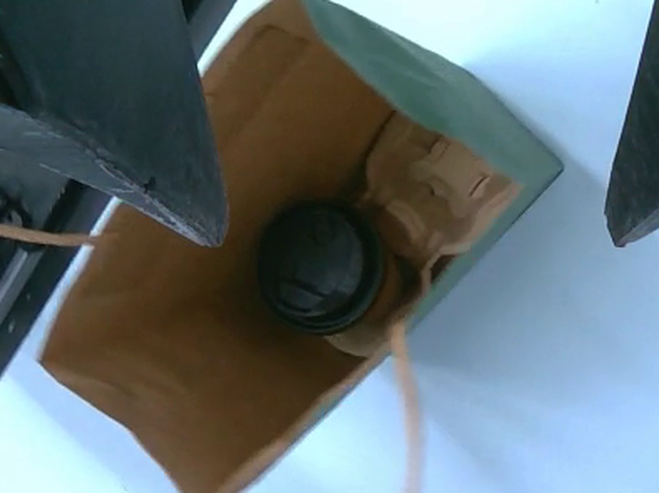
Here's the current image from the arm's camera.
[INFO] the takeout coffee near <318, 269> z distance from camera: 42.1 centimeters
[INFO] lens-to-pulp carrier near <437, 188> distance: 49.0 centimeters
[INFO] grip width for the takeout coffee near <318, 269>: 8.6 centimeters
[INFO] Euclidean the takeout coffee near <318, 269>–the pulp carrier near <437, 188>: 12.4 centimeters
